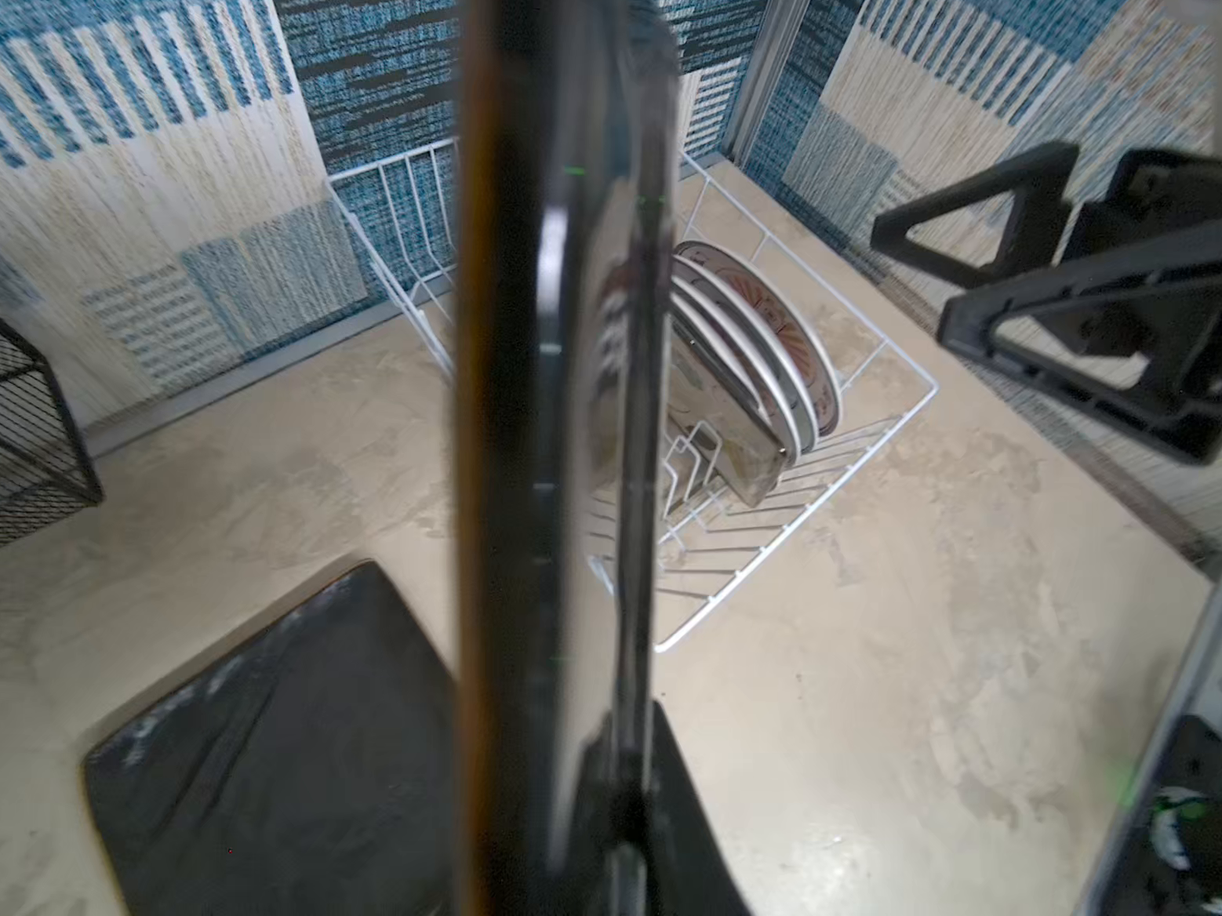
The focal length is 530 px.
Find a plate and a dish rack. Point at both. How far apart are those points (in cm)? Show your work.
Plate: pixel (729, 267), depth ~ 37.8 cm
Dish rack: pixel (718, 538), depth ~ 47.8 cm
Difference across the image ~ 20.2 cm
Depth difference = 47.8 - 37.8 = 10.0 cm
Total distance = sqrt(difference across the image**2 + depth difference**2) = sqrt(20.2**2 + 10.0**2) = 22.5 cm
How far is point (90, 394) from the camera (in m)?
0.429
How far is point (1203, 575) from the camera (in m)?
0.551
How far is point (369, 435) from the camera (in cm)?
47.2
